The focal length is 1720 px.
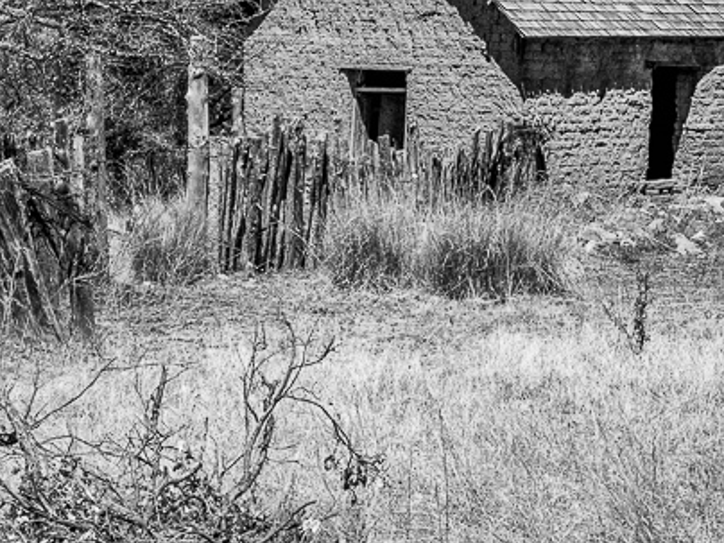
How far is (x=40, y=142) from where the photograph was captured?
13.0m

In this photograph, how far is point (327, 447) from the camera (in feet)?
22.9

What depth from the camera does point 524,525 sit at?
235 inches

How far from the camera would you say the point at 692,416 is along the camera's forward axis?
779cm

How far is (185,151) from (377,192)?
4.74ft

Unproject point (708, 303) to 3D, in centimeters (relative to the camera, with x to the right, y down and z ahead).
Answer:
(223, 20, 1157)

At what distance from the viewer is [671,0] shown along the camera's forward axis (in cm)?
1819

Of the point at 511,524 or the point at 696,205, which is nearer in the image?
the point at 511,524

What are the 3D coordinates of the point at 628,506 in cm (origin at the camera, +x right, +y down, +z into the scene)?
(91, 81, 613)

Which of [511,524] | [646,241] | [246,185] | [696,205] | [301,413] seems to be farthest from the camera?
[696,205]

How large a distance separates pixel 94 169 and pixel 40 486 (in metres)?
6.12

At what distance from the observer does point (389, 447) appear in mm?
6943

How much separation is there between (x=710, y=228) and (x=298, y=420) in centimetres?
964

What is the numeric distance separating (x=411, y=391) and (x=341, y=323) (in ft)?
7.46

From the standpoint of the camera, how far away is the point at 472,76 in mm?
17300

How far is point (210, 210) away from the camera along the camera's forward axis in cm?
1183

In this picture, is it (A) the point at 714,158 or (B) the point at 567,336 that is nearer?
(B) the point at 567,336

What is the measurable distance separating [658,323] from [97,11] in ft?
20.7

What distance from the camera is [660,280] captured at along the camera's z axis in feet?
41.7

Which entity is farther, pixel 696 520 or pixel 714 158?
pixel 714 158

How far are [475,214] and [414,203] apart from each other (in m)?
0.92

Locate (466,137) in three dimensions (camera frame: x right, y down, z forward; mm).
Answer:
(1031, -1338, 17361)

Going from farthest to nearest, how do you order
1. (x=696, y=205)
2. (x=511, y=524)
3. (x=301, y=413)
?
1. (x=696, y=205)
2. (x=301, y=413)
3. (x=511, y=524)
